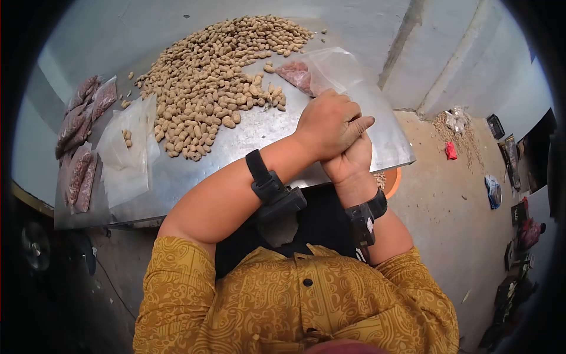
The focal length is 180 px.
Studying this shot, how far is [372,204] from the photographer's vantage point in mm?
243

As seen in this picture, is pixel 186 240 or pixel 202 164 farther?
pixel 202 164

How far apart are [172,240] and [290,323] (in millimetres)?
166

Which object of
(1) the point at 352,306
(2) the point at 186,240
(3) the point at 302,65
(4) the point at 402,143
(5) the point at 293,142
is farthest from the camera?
(3) the point at 302,65

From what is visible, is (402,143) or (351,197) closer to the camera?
(351,197)

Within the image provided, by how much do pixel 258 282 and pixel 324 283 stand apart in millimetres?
87

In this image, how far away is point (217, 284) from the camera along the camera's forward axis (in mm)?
216

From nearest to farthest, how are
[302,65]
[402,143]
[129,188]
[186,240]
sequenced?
1. [186,240]
2. [129,188]
3. [402,143]
4. [302,65]

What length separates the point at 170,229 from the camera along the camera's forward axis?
0.603 feet

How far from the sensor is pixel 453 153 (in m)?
1.407

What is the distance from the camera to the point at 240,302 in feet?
0.532

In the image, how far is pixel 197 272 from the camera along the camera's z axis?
0.545ft

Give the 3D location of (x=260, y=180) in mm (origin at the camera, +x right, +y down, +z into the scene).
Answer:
(-33, 4, 222)

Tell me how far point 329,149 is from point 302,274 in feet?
0.566

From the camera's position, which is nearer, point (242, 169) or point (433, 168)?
point (242, 169)

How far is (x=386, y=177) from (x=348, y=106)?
1.082 m

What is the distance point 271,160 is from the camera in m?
0.226

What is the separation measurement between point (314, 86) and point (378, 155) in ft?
0.694

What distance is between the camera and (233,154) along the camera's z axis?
1.176 feet

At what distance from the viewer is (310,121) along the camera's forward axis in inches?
9.30

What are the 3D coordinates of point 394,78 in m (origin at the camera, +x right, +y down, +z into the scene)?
(0.848, -0.770, 1.082)

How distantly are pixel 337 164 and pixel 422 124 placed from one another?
6.513 ft

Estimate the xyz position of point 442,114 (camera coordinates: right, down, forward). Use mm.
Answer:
(2046, -812, 1599)
